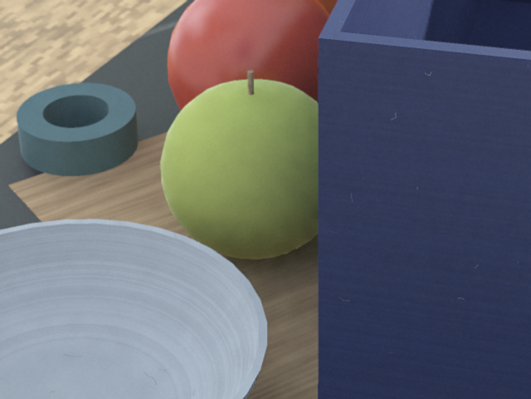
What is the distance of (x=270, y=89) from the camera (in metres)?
0.57

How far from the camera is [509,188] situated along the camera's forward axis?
397mm

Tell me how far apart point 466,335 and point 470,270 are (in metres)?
0.03

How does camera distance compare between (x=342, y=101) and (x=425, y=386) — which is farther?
(x=425, y=386)

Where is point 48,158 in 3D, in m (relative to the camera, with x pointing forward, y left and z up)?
(0.645, 0.102, 0.019)

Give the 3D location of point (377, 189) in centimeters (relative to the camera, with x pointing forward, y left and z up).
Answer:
(40.9, -3.3, 0.3)

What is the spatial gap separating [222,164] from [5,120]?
2.12 meters

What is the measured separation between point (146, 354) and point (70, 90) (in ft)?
0.63

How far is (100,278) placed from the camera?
54.9 cm

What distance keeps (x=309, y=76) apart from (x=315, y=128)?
0.07 metres

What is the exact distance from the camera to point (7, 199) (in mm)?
633

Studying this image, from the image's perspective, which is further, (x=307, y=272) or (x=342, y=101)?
(x=307, y=272)

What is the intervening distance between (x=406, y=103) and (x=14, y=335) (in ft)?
0.71

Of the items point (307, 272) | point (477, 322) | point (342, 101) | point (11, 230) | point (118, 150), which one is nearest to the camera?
point (342, 101)

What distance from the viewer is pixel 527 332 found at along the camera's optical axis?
0.42 meters

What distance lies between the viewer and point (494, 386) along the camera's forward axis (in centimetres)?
43.8

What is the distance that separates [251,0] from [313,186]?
0.377 ft

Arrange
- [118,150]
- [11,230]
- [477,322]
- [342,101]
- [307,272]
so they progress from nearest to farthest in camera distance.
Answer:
[342,101]
[477,322]
[11,230]
[307,272]
[118,150]

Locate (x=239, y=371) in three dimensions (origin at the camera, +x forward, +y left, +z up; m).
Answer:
(0.494, 0.009, -0.062)

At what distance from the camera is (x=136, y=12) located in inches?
117.81

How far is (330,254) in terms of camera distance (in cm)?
42.7

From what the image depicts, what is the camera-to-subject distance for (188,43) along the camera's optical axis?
628mm

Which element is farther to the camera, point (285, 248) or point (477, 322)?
point (285, 248)
